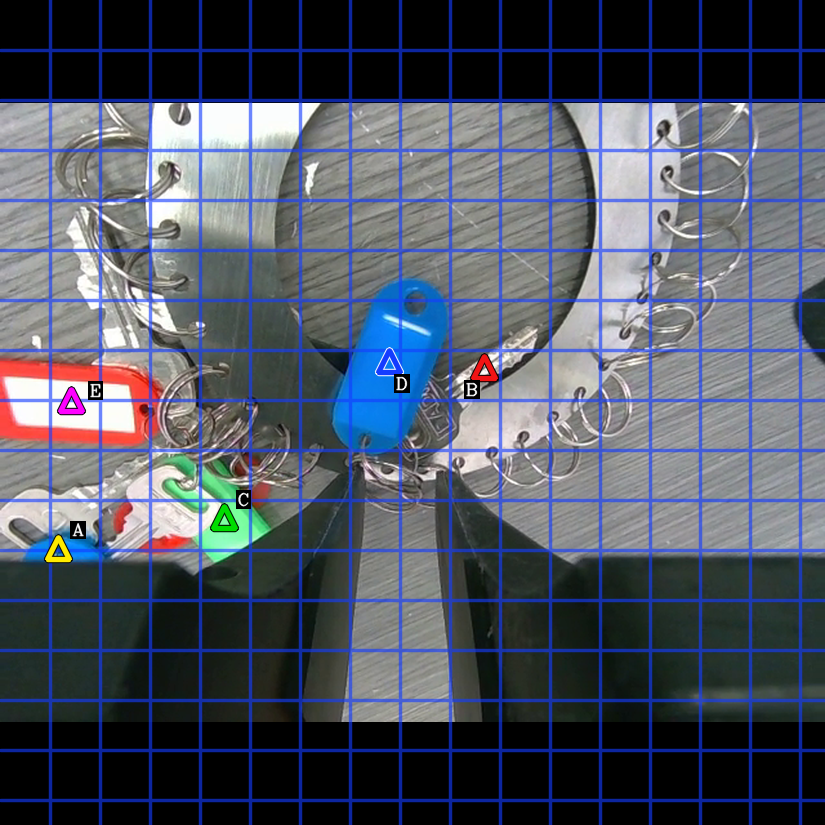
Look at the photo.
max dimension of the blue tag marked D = 49 mm
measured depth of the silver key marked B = 148 mm
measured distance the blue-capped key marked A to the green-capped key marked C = 48 mm
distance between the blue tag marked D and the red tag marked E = 83 mm
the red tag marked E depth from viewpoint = 130 mm
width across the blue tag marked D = 22 mm
